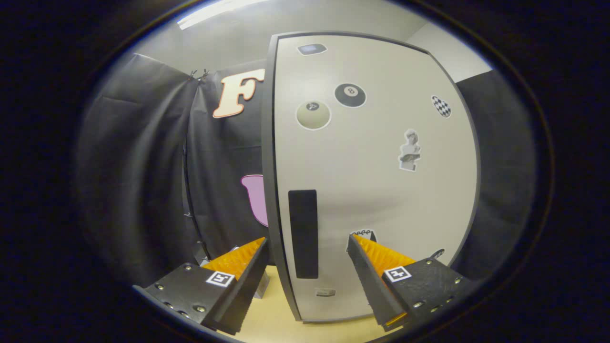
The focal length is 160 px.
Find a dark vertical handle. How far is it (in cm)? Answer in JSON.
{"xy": [301, 198], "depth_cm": 16.8}
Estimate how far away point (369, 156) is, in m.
0.184
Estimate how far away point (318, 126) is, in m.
0.188
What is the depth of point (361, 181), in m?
0.186
